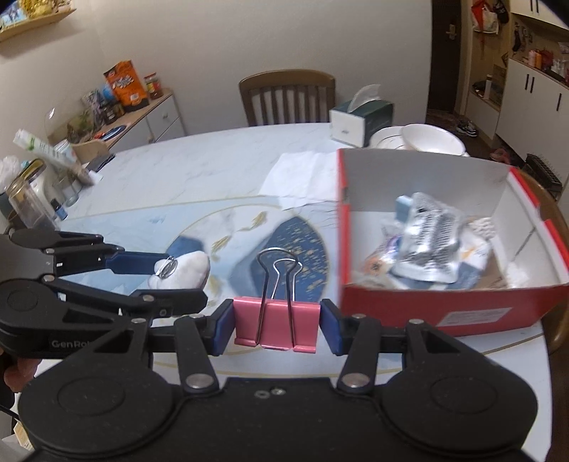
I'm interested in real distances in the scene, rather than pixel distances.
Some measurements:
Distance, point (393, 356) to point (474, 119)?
Approximately 300.9 centimeters
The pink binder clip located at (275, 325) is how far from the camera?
Approximately 13.4 centimeters
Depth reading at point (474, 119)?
Approximately 201.1 centimeters
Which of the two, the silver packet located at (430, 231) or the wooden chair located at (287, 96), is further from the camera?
The wooden chair
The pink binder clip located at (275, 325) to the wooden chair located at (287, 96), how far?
Approximately 123.5 centimeters
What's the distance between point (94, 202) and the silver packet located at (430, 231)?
Approximately 68.9 centimeters
